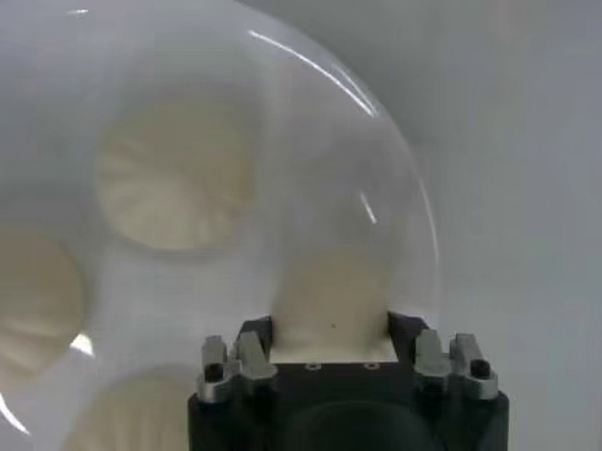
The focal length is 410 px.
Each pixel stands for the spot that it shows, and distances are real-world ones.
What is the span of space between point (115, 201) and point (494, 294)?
0.259 metres

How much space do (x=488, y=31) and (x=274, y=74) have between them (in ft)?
0.536

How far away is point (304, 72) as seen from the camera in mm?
225

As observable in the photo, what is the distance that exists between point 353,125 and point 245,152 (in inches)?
2.52

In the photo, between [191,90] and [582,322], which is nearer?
[191,90]

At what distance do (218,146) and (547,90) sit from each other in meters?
0.243

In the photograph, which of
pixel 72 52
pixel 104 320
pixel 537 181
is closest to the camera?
pixel 72 52

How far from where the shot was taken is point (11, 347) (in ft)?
0.685

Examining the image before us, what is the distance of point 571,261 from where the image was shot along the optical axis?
1.002 ft

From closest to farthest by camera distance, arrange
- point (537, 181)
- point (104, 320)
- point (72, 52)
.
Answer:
point (72, 52) → point (104, 320) → point (537, 181)

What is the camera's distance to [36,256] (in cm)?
21.1

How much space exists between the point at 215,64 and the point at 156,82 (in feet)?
0.106

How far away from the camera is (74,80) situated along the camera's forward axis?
0.205m

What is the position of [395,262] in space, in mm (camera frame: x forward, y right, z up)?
(251, 59, -23)

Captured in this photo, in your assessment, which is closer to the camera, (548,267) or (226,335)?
(226,335)

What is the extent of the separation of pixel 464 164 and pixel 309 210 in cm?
11.8

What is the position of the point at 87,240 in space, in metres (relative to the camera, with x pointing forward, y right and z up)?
(0.218, -0.113, -0.008)

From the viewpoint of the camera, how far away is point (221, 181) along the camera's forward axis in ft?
0.762

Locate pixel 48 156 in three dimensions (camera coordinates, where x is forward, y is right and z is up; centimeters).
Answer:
(21.0, -12.9, 3.5)

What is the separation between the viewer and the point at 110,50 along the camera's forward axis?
204mm

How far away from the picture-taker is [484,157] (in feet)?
0.922

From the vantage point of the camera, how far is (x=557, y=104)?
0.294 metres
